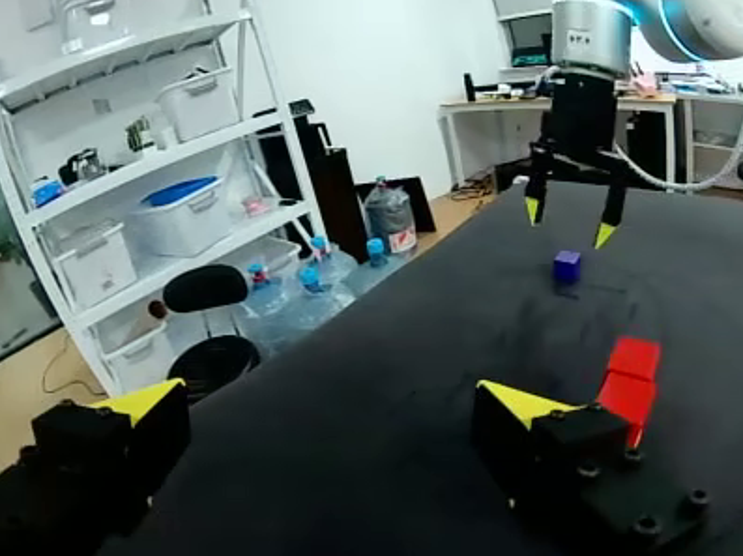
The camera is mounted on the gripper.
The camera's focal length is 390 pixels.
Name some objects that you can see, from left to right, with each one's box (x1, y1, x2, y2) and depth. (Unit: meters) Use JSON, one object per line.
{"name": "white storage shelf", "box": [75, 202, 311, 328], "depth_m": 1.364}
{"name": "clear plastic storage bin", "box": [131, 178, 232, 256], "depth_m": 1.358}
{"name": "clear plastic storage bin", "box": [157, 71, 241, 142], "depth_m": 1.345}
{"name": "black office chair", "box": [163, 266, 260, 404], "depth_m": 1.135}
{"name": "large plastic water bottle", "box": [243, 264, 294, 358], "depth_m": 1.370}
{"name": "large plastic water bottle", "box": [288, 266, 354, 335], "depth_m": 1.302}
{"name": "large plastic water bottle", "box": [303, 236, 357, 288], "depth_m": 1.493}
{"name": "large plastic water bottle", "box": [346, 238, 402, 298], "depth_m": 1.403}
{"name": "large plastic water bottle", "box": [363, 176, 417, 256], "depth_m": 2.096}
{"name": "white desk", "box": [440, 94, 677, 183], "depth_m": 2.545}
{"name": "computer monitor", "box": [503, 11, 552, 67], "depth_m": 2.495}
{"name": "blue cube", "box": [554, 251, 580, 285], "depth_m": 0.423}
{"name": "red block", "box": [597, 371, 655, 447], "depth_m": 0.143}
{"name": "red block", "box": [606, 337, 661, 382], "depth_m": 0.162}

